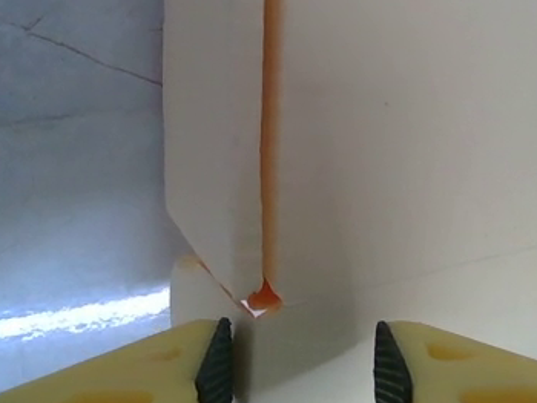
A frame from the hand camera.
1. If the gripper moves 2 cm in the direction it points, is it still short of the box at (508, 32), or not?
Yep
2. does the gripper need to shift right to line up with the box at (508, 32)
Yep
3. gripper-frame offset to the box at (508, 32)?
3.5 cm to the right, 4.1 cm up, 3.1 cm forward
